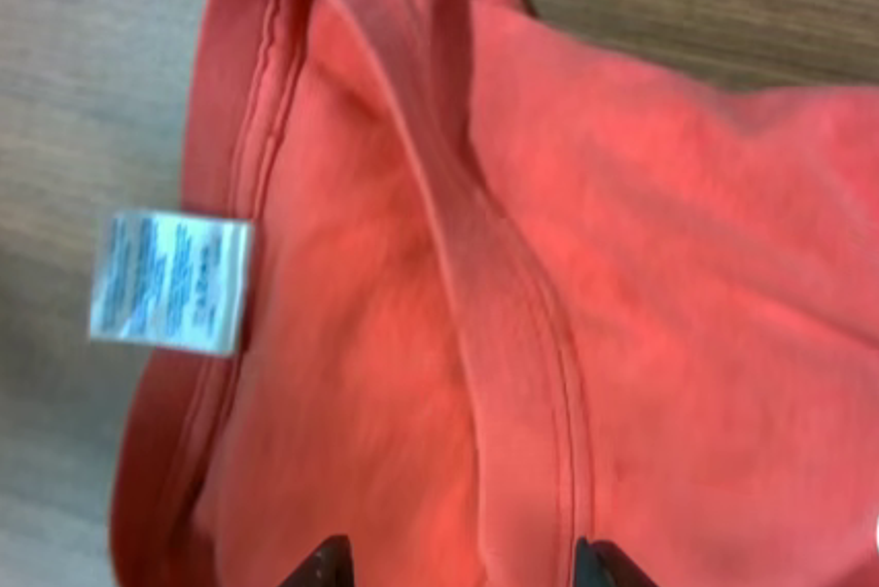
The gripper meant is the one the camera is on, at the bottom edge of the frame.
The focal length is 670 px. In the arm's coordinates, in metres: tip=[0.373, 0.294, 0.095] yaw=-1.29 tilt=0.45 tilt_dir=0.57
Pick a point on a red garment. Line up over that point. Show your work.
Red garment: pixel (643, 297)
Going straight down, the gripper lands at: (530, 442)
Error right in the picture: about 0.027 m
Error up in the picture: about 0.041 m
Picture right, in the arm's axes = (cos(yaw), sin(yaw)) = (cos(-1.29), sin(-1.29)) = (0.277, -0.961)
Picture up, in the arm's axes = (-sin(yaw), cos(yaw)) = (0.961, 0.277)
Move = error right * picture right + error up * picture up = 0.027 * (0.277, -0.961) + 0.041 * (0.961, 0.277) = (0.047, -0.015) m
New position = tip + move = (0.373, 0.294) + (0.047, -0.015) = (0.420, 0.279) m
Distance to move = sqrt(0.047^2 + (-0.015)^2) = 0.049 m
Already lined up (within 0.02 m)? 0.049 >= 0.02, so no
